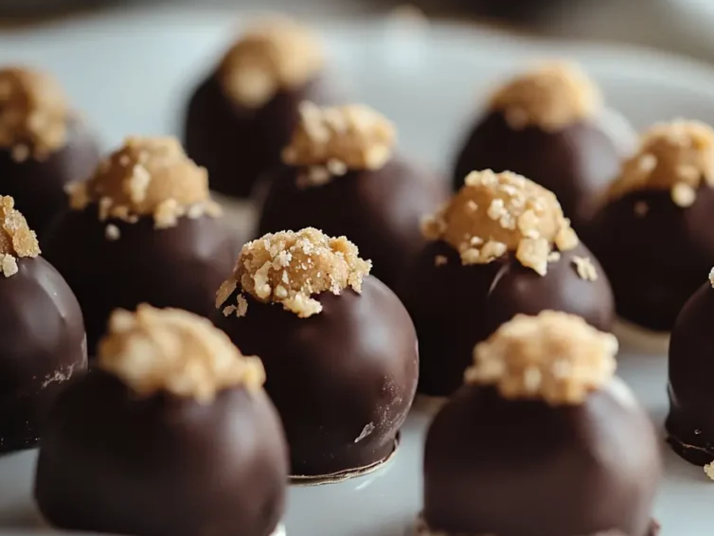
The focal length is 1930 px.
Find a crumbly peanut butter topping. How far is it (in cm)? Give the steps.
Position in the image: (175, 355)
Endpoints: (103, 338), (264, 377)
Apparent span = √((264 − 103)² + (377 − 338)²) = 166 px
Real span ≈ 2.0 cm
Distance = focal length × real span / apparent span = 1930 × 2.0 / 166 = 23.3 cm
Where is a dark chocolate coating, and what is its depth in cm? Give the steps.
Position in the image: (163, 465)
Endpoints: (41, 454), (285, 476)
Apparent span = √((285 − 41)² + (476 − 454)²) = 245 px
Real span ≈ 2.9 cm
Distance = focal length × real span / apparent span = 1930 × 2.9 / 245 = 22.8 cm
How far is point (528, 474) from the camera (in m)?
0.228
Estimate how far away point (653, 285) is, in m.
0.309
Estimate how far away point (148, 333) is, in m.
0.228
